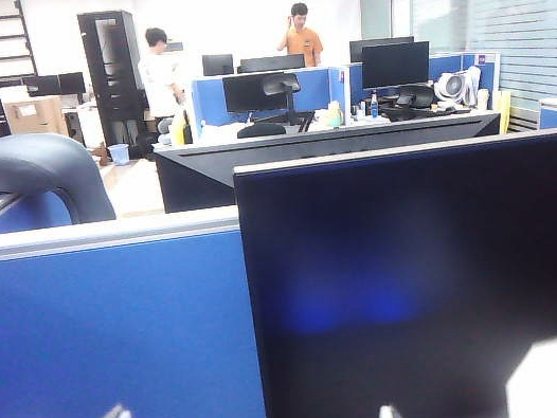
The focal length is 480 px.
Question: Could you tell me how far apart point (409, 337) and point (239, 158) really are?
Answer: 0.450 meters

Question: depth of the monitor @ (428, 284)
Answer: 0.495 meters

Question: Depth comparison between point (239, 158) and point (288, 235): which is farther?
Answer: point (239, 158)

